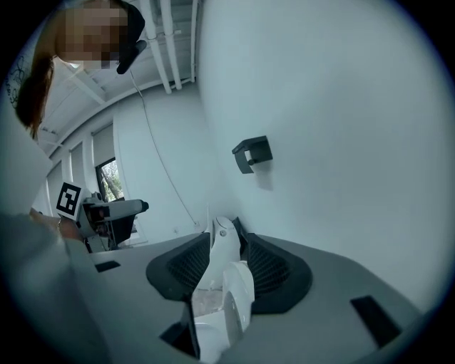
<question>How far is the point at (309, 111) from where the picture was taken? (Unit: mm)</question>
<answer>194 millimetres</answer>
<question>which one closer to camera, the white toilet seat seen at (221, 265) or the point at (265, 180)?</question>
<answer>the point at (265, 180)</answer>
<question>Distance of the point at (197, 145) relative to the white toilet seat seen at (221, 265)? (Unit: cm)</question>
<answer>144.3 centimetres</answer>
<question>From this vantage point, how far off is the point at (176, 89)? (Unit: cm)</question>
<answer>138.4 centimetres</answer>
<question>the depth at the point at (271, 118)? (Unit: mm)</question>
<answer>331 millimetres</answer>
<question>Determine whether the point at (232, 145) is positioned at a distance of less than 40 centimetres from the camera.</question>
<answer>no</answer>
